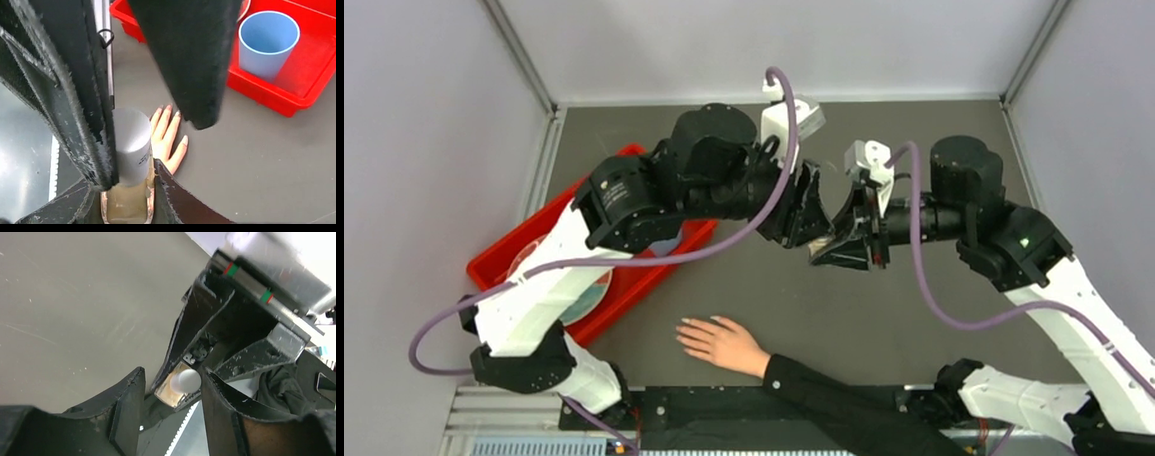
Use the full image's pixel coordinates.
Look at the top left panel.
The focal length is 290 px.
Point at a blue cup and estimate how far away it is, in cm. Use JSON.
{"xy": [267, 43], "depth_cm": 49.5}
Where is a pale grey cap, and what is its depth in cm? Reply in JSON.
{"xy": [135, 140], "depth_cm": 8.3}
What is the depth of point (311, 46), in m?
0.568
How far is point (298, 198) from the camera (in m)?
0.452
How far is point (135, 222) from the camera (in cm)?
11.1
